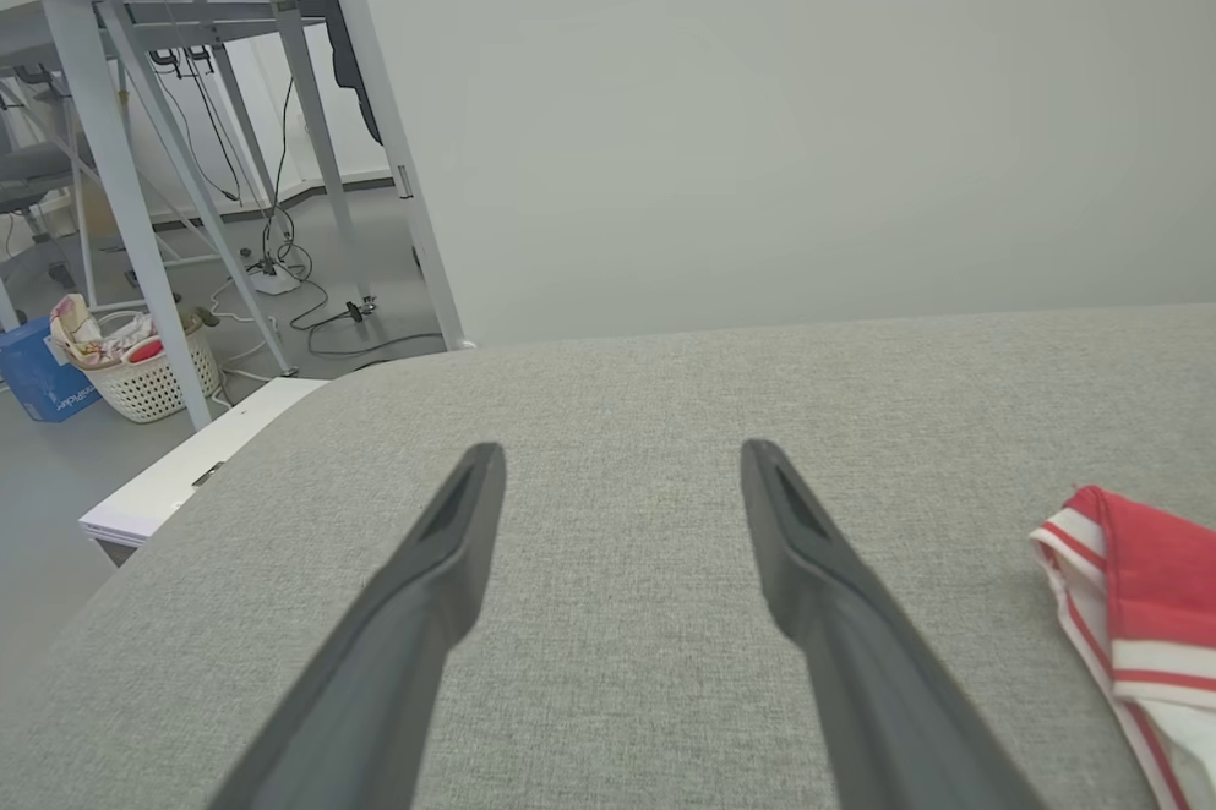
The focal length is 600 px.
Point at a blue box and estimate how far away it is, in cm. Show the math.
Pixel: (42, 372)
Edge pixels: (14, 328), (69, 417)
Size in pixels = sqrt((69 - 14)**2 + (417 - 328)**2) = 105 px
Real size ~ 22.8 cm
Distance = focal length * real size / size in pixels = 600 * 22.8 / 105 = 130.3 cm
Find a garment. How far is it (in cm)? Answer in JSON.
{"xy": [1198, 612], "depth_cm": 17.1}
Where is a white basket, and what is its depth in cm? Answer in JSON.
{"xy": [141, 367], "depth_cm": 123.7}
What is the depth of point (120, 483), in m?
1.142
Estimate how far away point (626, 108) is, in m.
0.575
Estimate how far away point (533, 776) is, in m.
0.191
